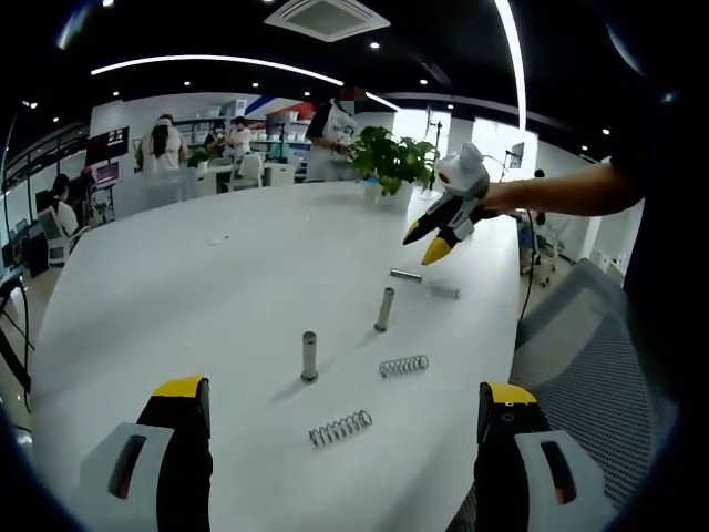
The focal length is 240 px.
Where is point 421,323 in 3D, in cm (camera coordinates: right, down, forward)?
(9.6, 6.6, 30.5)

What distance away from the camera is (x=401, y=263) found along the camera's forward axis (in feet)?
1.523

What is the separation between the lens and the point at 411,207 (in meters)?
0.999

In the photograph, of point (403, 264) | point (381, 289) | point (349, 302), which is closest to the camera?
point (349, 302)

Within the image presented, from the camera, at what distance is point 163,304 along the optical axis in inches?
10.27

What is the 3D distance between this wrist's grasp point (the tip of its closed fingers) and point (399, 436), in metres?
0.100

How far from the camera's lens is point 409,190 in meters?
0.863

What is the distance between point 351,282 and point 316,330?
5.04 inches

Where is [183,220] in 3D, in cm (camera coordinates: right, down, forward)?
(-53.2, -17.4, 59.4)

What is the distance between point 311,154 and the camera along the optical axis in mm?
1572

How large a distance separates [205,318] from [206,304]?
0.032 m

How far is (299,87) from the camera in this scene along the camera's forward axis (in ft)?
13.653

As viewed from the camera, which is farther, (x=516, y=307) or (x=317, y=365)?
(x=516, y=307)

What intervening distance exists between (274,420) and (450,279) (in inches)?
15.17

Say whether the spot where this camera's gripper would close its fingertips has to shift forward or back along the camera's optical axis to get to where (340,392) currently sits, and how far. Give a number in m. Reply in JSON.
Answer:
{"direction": "forward", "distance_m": 0.084}

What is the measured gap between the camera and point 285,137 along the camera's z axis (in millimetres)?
3530

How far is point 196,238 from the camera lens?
470 millimetres

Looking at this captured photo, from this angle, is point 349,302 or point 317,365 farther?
point 349,302

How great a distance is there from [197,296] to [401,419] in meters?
0.309

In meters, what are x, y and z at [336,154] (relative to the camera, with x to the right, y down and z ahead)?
(-0.101, -0.841, 1.491)

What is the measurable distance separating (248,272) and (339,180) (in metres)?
1.410

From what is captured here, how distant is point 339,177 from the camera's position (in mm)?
1586

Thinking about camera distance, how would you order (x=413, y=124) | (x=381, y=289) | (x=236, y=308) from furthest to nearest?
(x=413, y=124) > (x=381, y=289) > (x=236, y=308)

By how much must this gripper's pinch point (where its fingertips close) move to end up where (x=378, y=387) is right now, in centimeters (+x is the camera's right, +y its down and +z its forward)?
(2.3, 5.1, 9.3)

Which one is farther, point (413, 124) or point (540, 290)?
point (413, 124)

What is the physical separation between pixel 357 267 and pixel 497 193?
279mm

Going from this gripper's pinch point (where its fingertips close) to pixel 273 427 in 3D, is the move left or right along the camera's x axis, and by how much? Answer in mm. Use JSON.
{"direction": "left", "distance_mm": 68}
